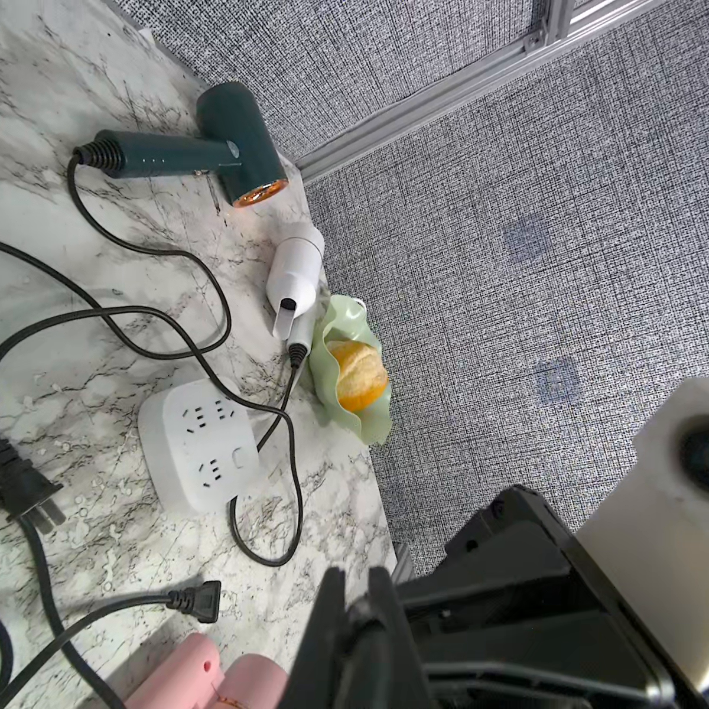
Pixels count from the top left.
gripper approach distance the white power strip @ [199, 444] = 7.4 in
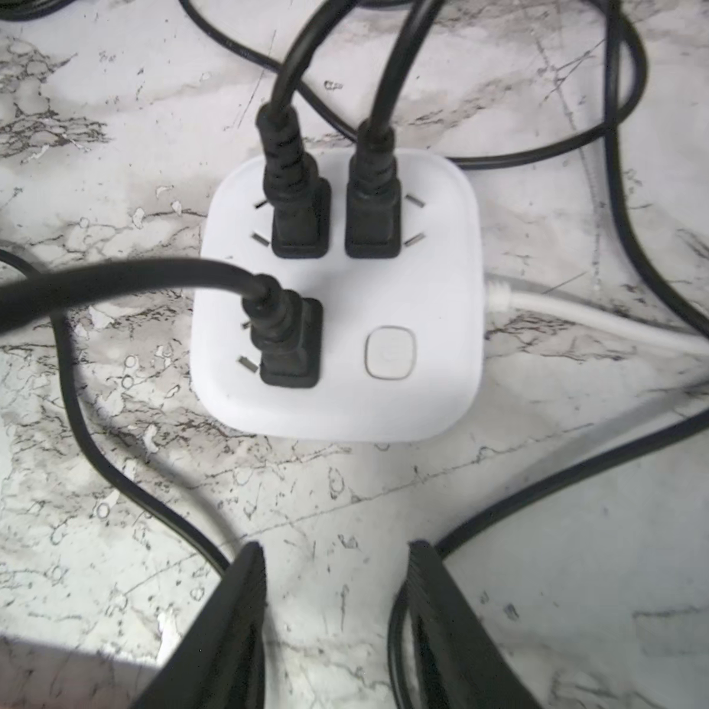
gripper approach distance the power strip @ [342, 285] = 2.6 in
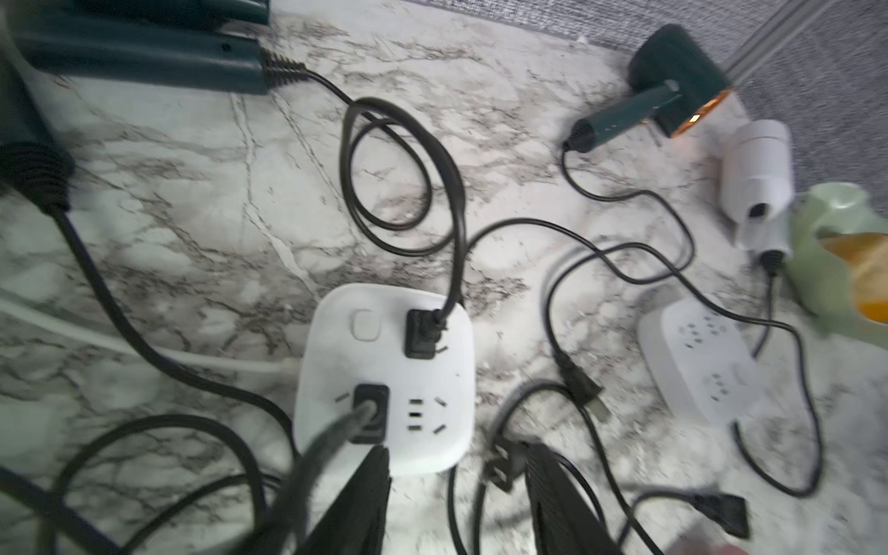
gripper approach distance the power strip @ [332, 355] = 1.9 in
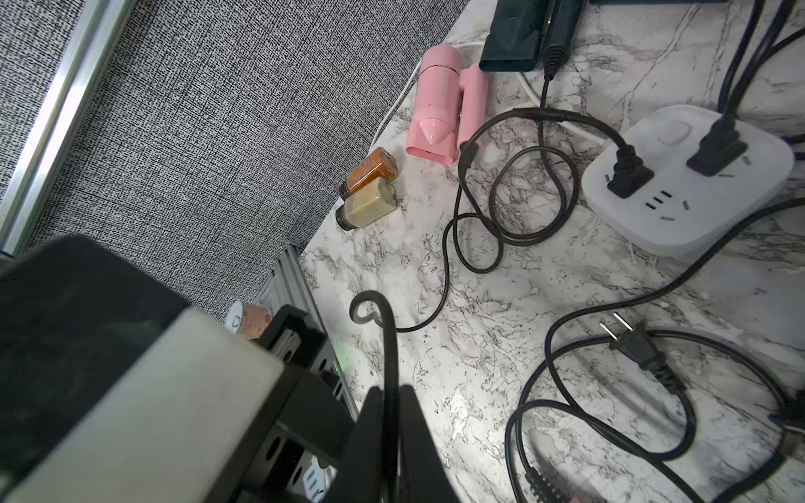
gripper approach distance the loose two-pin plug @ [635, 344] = 3.8 in
